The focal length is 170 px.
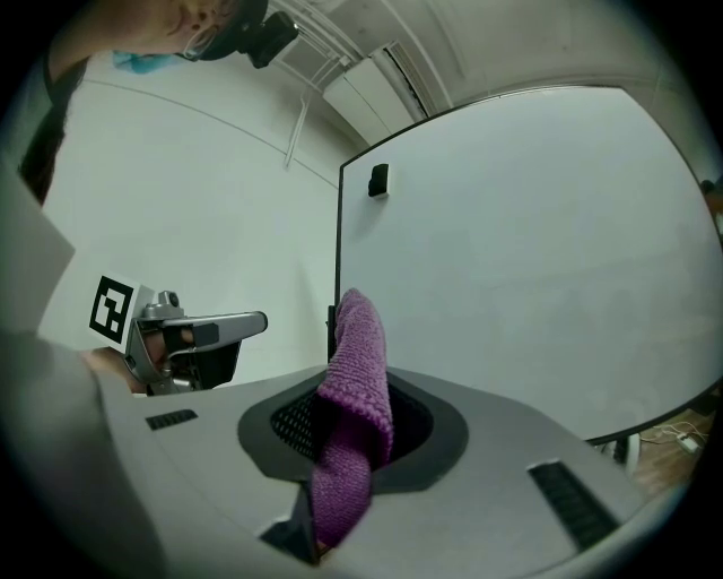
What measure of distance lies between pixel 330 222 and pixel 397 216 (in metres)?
0.842

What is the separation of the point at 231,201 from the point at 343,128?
166.5 cm

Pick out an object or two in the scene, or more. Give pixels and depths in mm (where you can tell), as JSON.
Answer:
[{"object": "cloth", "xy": [353, 372], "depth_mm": 64}, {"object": "board", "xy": [519, 250]}]

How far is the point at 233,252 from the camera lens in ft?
2.117

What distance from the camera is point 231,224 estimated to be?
643 millimetres

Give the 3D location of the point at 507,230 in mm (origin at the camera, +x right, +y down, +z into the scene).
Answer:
(283, -102, 258)

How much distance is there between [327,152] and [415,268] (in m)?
1.472

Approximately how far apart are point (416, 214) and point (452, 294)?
0.688 ft

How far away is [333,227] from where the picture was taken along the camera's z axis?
3.860 feet

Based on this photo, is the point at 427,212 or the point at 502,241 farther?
the point at 427,212

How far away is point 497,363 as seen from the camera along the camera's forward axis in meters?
0.237

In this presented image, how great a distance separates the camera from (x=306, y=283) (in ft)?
3.063

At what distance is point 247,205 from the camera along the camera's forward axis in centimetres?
71.3

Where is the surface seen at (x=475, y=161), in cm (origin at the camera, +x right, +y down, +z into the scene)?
(27.3, -29.1, 30.6)

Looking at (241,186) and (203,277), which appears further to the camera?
(241,186)

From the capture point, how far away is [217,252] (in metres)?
0.590

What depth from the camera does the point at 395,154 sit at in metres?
0.457

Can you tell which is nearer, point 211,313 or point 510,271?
point 510,271
